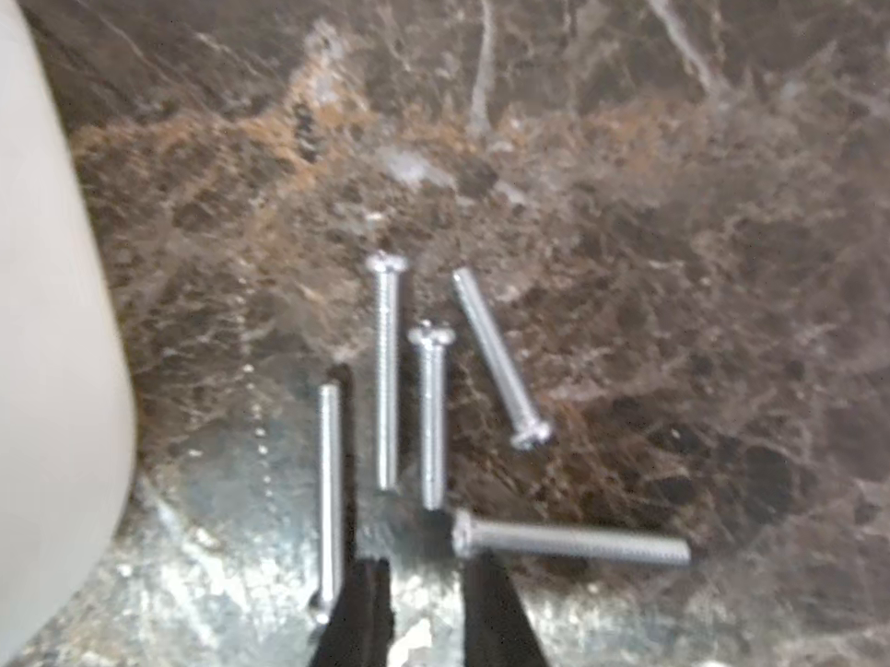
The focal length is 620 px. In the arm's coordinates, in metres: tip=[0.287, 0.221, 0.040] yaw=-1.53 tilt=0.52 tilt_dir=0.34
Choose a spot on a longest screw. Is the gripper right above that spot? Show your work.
Longest screw: pixel (389, 264)
Where the gripper would land: (442, 519)
Error right in the image: about -0.010 m
Error up in the image: about 0.047 m
Image right, in the arm's axes = (cos(yaw), sin(yaw)) = (cos(-1.53), sin(-1.53)) = (0.041, -0.999)
Image up, in the arm's axes = (-sin(yaw), cos(yaw)) = (0.999, 0.041)
Move = error right * image right + error up * image up = -0.010 * (0.041, -0.999) + 0.047 * (0.999, 0.041) = (0.047, 0.012) m
New position = tip + move = (0.287, 0.221) + (0.047, 0.012) = (0.334, 0.233) m
Length of the move = sqrt(0.047^2 + 0.012^2) = 0.049 m
Lined up (within 0.02 m)? 0.049 >= 0.02, so no
